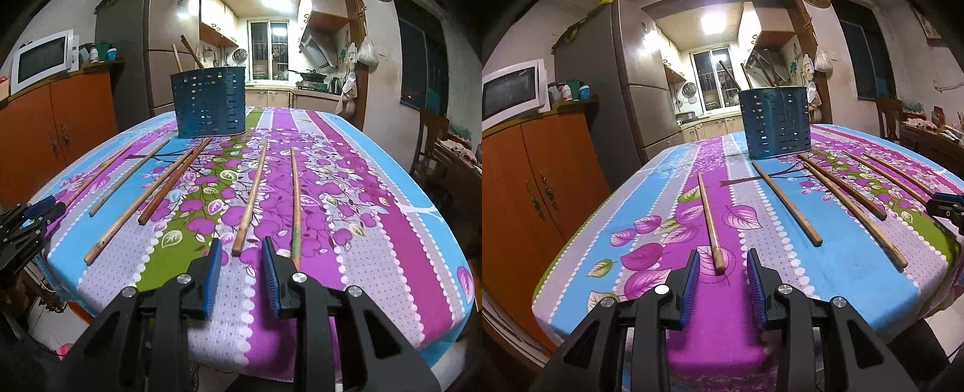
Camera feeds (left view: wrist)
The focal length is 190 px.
distance camera to the utensil holder at (209, 102): 12.4 in
straight-line distance the utensil holder at (209, 102) to the desk at (391, 211): 13.4 in
depth to the desk at (391, 211): 6.1 in
excess range of the point at (337, 267) relative to the point at (208, 344): 1.5 in
the point at (263, 87) depth value: 107.6 in
the point at (238, 49)–the point at (149, 271) distance: 152.2 in
